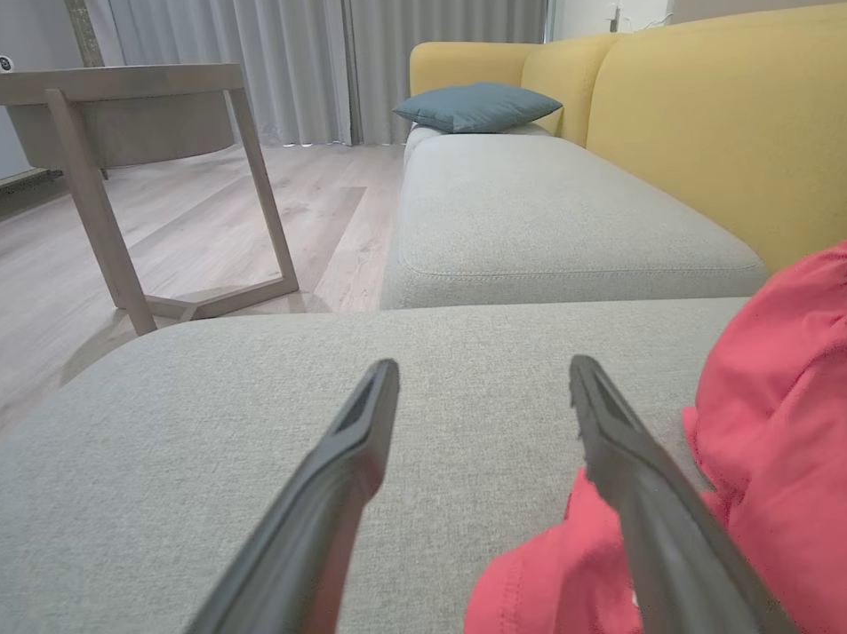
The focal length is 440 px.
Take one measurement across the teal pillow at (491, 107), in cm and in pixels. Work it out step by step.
Actual span ≈ 63.6 cm
Edge pixels: (396, 107), (561, 107)
Apparent span = 561 - 396 = 165 px
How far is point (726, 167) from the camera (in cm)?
76.3
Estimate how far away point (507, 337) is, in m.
0.350
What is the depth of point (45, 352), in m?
0.951
